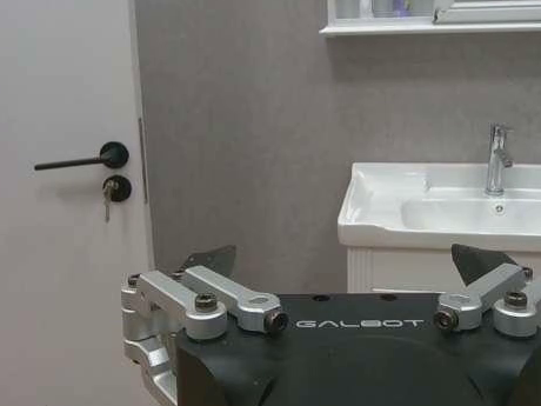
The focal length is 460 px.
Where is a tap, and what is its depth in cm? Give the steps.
Location: (500, 159)
Edge pixels: (497, 196), (504, 124)
Apparent size = sqrt((504 - 497)**2 + (196 - 124)**2) = 72 px
Actual size ~ 19.8 cm
Distance = focal length * actual size / apparent size = 460 * 19.8 / 72 = 126.5 cm
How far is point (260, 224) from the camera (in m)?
1.458
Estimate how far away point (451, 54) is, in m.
1.293
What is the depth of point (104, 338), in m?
0.925
